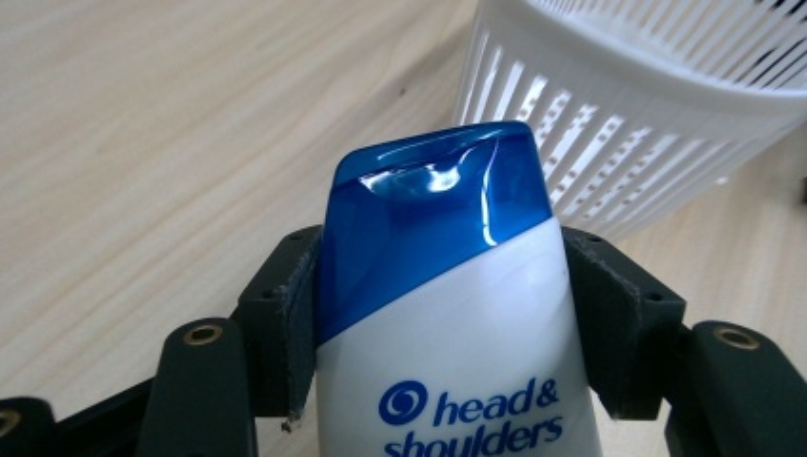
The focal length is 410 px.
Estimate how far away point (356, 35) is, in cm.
25.0
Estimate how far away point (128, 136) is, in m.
0.195
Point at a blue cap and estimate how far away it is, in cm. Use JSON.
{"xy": [438, 193], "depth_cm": 8.1}
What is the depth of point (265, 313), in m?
0.069
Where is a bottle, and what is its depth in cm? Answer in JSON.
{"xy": [452, 372], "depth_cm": 7.6}
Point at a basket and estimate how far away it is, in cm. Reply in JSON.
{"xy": [651, 86], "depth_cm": 10.6}
